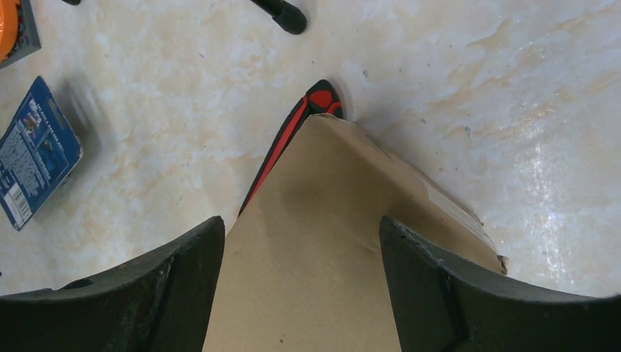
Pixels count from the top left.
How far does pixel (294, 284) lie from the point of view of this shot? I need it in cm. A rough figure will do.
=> About 17 centimetres.
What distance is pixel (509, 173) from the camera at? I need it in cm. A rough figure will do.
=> It's about 21 centimetres away.
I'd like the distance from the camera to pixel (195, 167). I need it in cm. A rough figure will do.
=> Close to 32 centimetres.
